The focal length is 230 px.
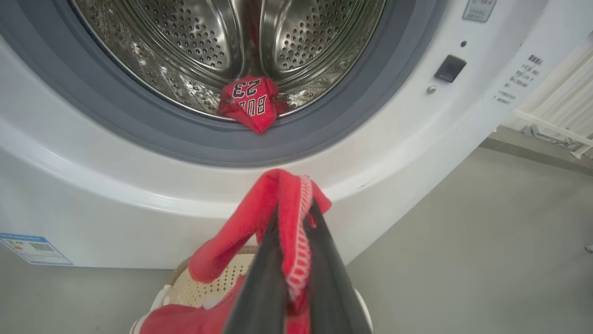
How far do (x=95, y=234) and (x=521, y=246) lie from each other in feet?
4.351

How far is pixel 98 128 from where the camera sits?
21.4cm

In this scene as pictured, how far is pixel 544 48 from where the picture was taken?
7.39 inches

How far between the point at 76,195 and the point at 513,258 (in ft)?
4.023

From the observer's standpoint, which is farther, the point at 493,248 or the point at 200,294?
the point at 493,248

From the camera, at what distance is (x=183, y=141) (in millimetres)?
241

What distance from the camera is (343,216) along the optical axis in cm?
36.2

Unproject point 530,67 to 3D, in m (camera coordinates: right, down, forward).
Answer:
(0.221, -0.107, 0.201)

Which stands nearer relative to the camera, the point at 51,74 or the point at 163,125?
the point at 51,74

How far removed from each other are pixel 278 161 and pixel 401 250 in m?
0.573

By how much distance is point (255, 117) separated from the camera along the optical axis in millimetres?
281

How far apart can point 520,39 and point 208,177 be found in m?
0.344

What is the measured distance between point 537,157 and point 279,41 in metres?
1.994

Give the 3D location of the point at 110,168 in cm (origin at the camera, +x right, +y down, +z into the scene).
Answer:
(-21.5, -1.2, 25.0)

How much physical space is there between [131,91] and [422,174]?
0.367 meters

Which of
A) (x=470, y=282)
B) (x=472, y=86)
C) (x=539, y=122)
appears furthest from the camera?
(x=539, y=122)

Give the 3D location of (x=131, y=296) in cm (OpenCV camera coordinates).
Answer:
(-31.1, 21.8, 40.7)

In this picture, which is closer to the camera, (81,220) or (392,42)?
(392,42)

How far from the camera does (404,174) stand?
0.976 ft

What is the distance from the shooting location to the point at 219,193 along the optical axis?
30.6cm

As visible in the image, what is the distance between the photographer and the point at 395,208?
362 mm

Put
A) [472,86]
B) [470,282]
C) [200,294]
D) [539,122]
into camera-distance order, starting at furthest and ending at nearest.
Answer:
[539,122] → [470,282] → [200,294] → [472,86]

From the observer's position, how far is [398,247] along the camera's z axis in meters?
0.678
